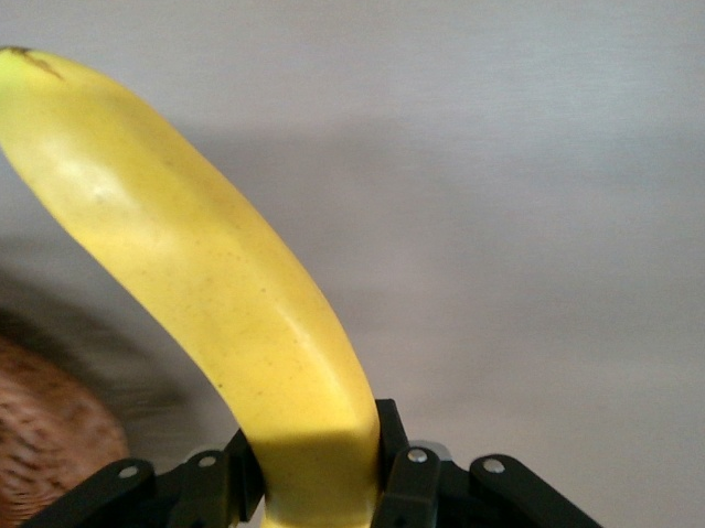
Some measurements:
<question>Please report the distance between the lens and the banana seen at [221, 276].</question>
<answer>It's 99 millimetres away.</answer>
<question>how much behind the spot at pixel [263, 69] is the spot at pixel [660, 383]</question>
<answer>55 millimetres farther.</answer>
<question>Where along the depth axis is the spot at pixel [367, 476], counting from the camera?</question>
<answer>The depth is 119 millimetres.</answer>
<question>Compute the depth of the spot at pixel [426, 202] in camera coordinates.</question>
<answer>Estimated at 257 millimetres.</answer>
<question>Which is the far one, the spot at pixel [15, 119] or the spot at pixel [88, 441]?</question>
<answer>Looks like the spot at pixel [88, 441].</answer>
